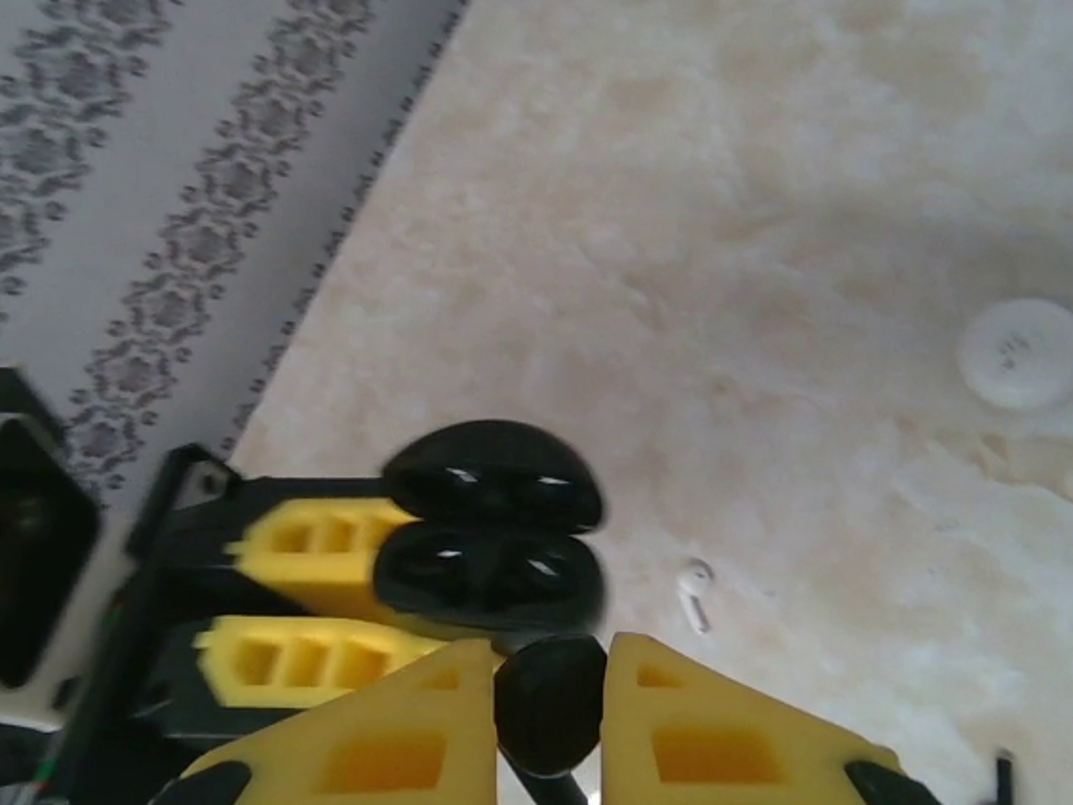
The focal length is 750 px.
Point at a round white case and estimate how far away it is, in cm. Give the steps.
Pixel: (1024, 353)
Edges: (1025, 299), (1025, 410)
Span in pixels = 410 - 299 = 111 px
Actual span: about 4.9 cm
Depth = focal length * actual span / span in pixels = 750 * 4.9 / 111 = 33.1 cm
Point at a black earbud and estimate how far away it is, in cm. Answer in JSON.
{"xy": [552, 710], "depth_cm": 8.7}
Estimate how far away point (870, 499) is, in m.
0.347
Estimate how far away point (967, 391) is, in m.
0.341
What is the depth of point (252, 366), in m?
0.677
